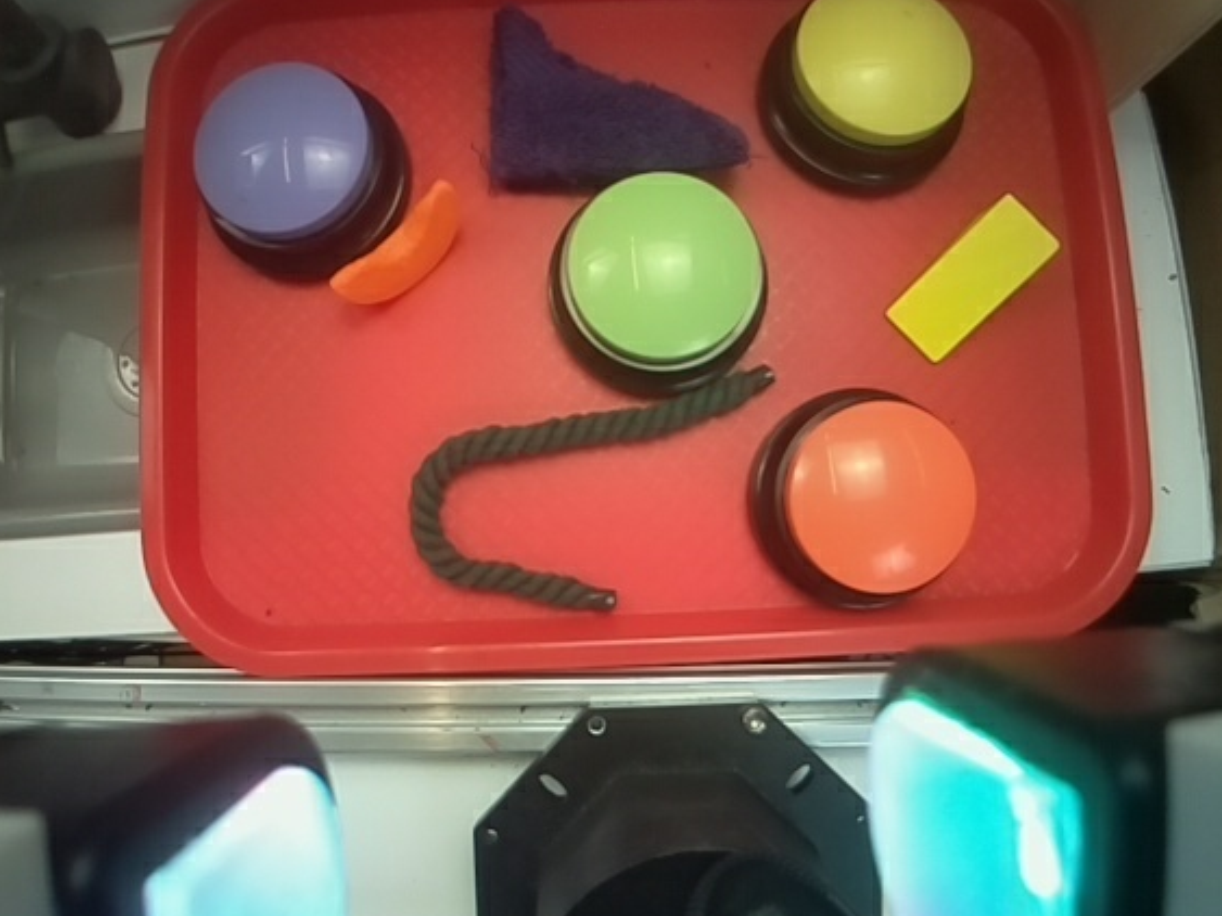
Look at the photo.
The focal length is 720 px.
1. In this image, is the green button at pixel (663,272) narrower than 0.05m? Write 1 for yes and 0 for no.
0
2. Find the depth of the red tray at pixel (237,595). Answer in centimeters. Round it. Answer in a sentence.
In camera coordinates, the red tray at pixel (237,595) has a depth of 29cm.
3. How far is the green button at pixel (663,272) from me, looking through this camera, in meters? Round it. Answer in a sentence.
The distance between the lens and the green button at pixel (663,272) is 0.27m.
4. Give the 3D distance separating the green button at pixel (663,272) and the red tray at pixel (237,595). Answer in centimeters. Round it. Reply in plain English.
Straight-line distance, the green button at pixel (663,272) to the red tray at pixel (237,595): 22cm.
